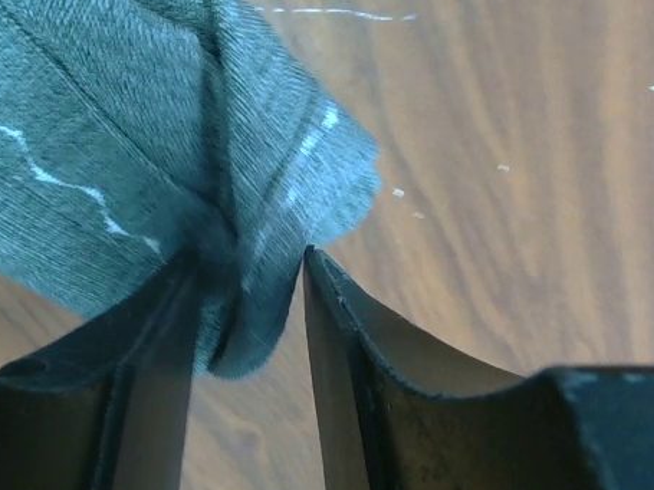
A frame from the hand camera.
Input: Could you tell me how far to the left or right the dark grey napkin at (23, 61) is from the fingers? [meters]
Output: Left by 0.045 m
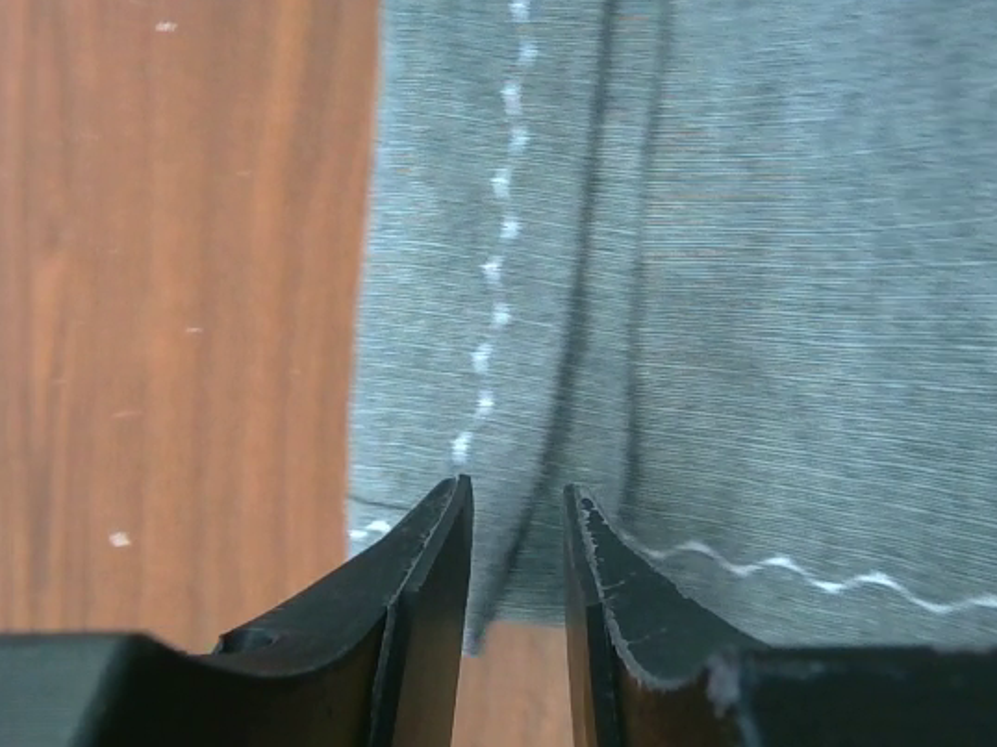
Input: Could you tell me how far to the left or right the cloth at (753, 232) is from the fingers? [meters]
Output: Right by 0.055 m
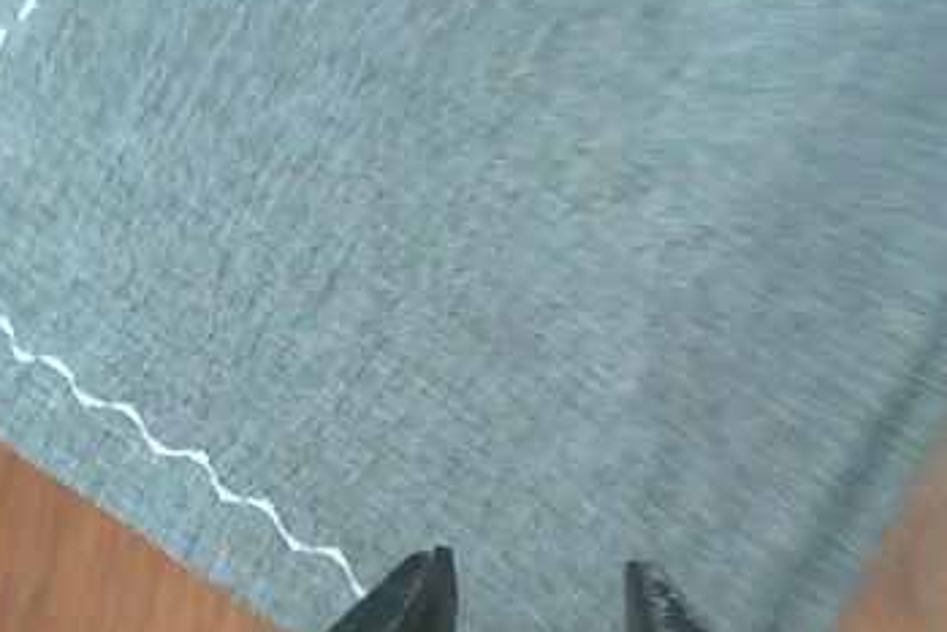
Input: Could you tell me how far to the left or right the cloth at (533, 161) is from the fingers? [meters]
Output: Left by 0.005 m
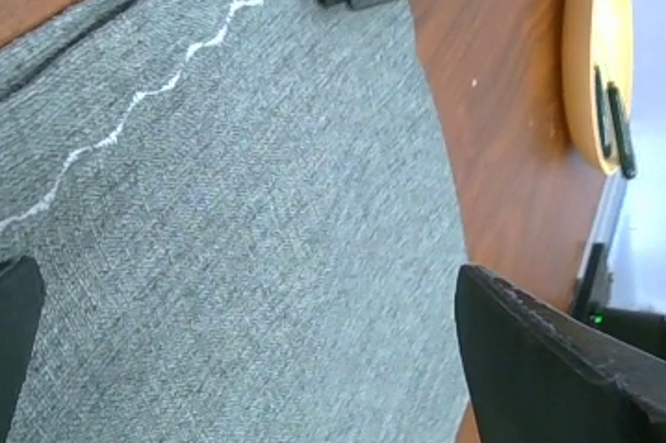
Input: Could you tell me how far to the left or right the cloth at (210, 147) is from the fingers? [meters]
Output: Left by 0.012 m
